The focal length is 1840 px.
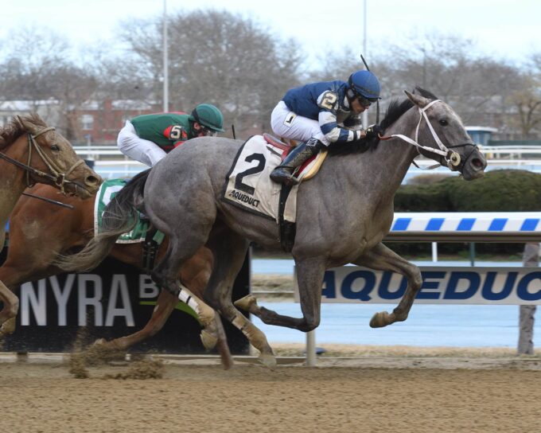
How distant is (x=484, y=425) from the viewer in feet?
29.4

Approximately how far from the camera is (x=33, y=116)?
12375 millimetres

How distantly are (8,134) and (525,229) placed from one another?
3756 mm

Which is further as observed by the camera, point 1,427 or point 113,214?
point 113,214

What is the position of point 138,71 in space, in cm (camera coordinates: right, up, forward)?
(-554, 607, 7694)

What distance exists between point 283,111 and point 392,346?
12.9 feet

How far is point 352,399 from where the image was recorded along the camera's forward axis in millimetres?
10203

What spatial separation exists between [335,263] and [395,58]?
65.9 metres

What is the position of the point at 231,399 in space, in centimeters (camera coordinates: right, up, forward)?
(-22, -102, 1027)

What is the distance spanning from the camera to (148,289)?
1415cm

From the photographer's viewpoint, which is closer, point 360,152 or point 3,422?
point 3,422

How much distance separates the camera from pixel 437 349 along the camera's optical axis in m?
15.3

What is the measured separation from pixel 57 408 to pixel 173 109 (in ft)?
213

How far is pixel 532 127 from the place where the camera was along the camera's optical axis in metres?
77.5

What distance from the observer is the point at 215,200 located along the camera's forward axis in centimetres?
1244

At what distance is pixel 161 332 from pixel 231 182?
2.27 metres

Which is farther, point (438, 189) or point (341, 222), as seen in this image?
point (438, 189)

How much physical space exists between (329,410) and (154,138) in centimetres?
477

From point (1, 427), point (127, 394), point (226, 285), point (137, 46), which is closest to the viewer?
point (1, 427)

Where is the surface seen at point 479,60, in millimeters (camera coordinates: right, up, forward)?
(8968, 6679, 79062)

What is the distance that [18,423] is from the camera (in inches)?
358

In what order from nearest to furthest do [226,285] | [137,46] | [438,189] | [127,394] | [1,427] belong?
[1,427] → [127,394] → [226,285] → [438,189] → [137,46]

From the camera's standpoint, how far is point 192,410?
9.65 m
